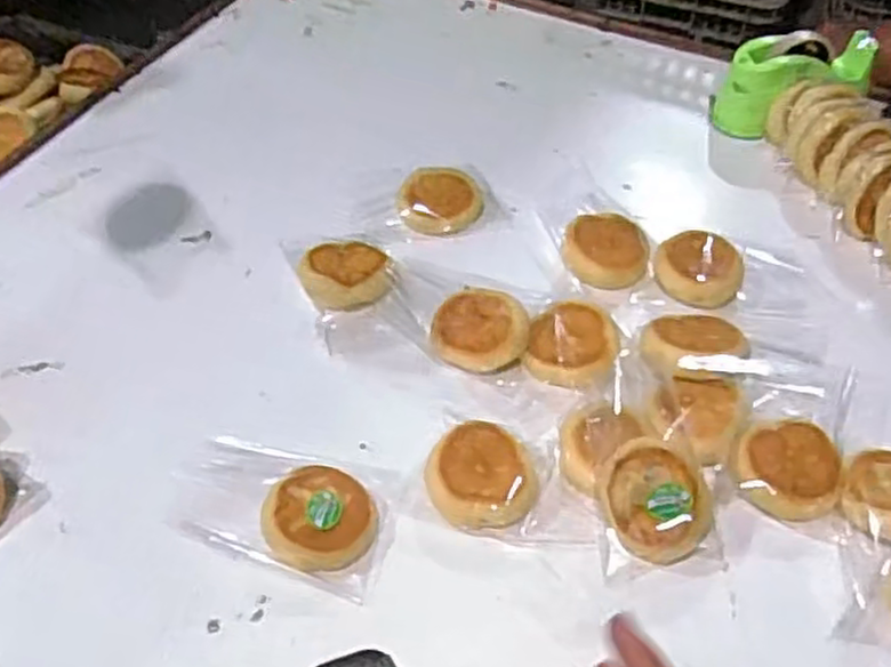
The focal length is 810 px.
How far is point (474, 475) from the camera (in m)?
0.722
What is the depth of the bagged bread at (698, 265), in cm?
89.5
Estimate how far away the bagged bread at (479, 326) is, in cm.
84.8
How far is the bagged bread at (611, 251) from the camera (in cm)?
91.9
